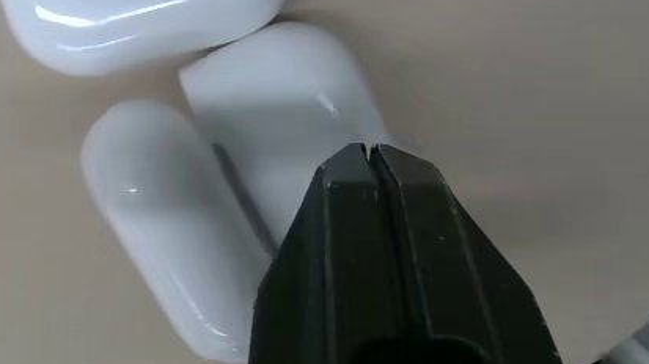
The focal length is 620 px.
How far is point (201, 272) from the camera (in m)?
0.10
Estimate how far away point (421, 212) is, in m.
0.07
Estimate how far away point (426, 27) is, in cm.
12.5
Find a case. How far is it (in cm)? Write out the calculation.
Position in the image: (285, 120)
Edge pixels: (133, 263), (377, 108)
Size in pixels = sqrt((377 - 133)^2 + (263 - 108)^2) = 289 px
Real size ≈ 5.0 cm
Depth = focal length * real size / size in pixels = 620 * 5.0 / 289 = 10.7 cm
